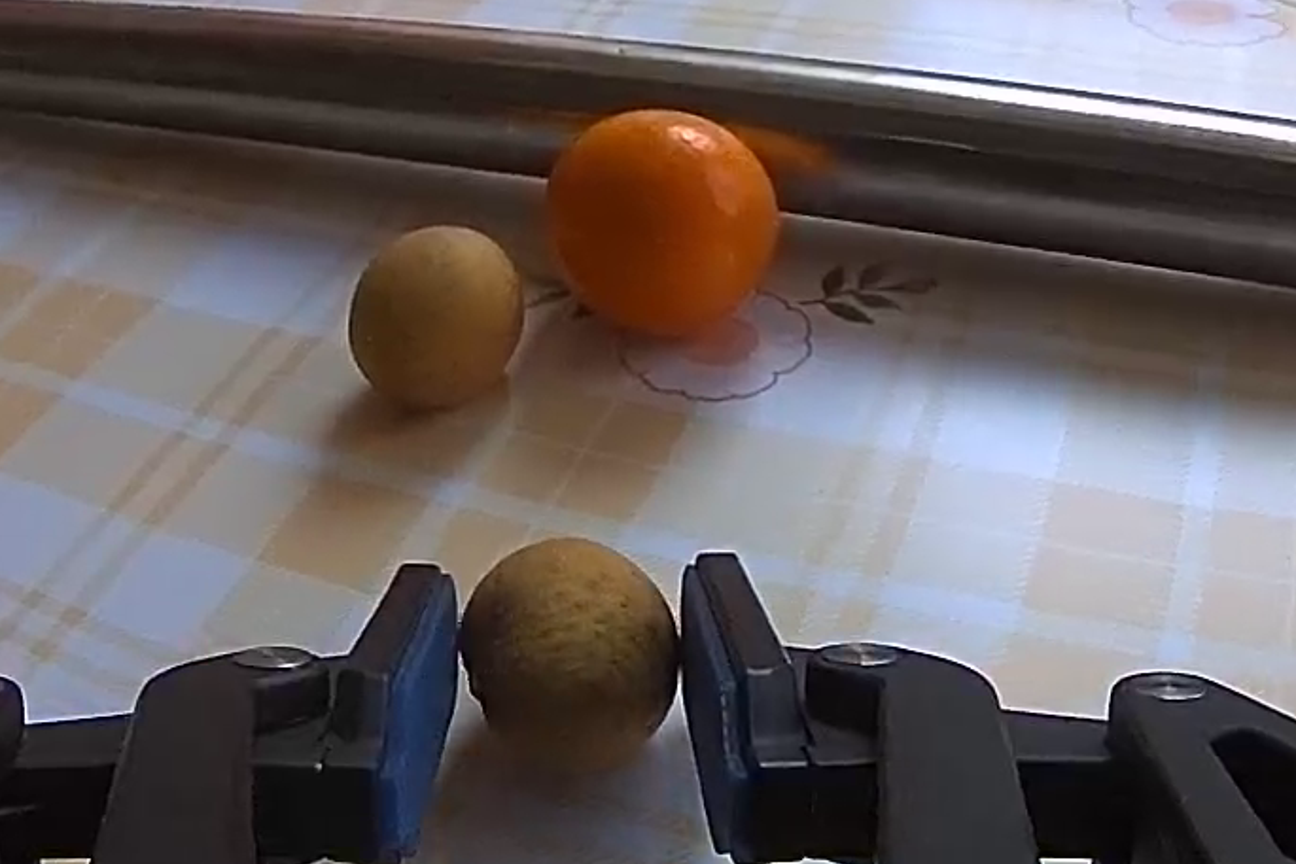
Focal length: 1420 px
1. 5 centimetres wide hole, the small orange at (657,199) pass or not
Yes.
